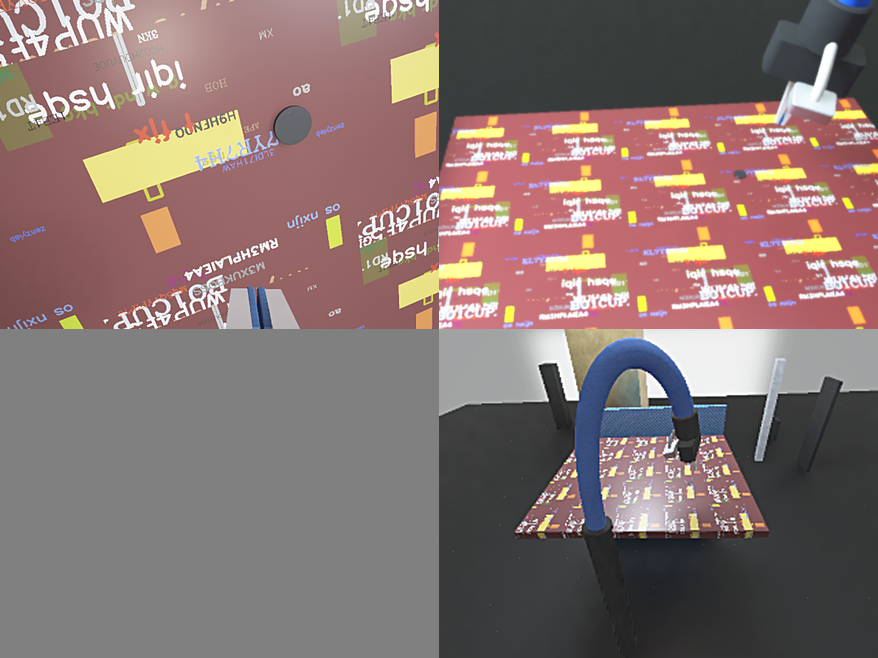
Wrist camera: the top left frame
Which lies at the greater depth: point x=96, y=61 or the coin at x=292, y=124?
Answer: The coin at x=292, y=124
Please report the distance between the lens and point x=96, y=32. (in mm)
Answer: Approximately 135 mm
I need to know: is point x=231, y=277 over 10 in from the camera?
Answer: No
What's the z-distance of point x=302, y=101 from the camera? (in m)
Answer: Approximately 0.168 m
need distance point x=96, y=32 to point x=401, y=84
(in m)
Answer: Approximately 0.148 m
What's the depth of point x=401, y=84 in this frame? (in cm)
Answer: Approximately 17.8 cm
